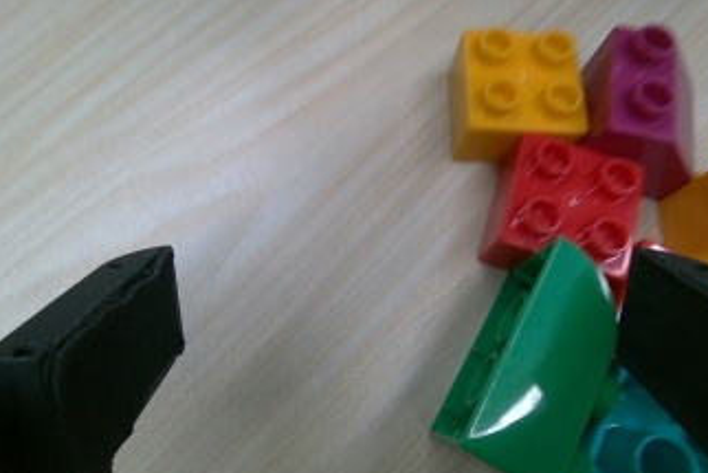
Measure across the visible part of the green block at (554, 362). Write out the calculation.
Physical span: about 4.5 cm
Opposite edges: (500, 470), (599, 274)
Span in pixels = sqrt((599 - 500)^2 + (470 - 274)^2) = 220 px
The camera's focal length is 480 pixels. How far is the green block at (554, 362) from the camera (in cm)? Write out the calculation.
Distance = focal length * physical span / span in pixels = 480 * 4.5 / 220 = 9.8 cm
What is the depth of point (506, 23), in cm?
15.8
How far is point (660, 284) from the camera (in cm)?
7.8
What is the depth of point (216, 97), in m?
0.145
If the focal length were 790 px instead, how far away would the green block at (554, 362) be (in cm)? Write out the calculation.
Distance = focal length * physical span / span in pixels = 790 * 4.5 / 220 = 16.2 cm
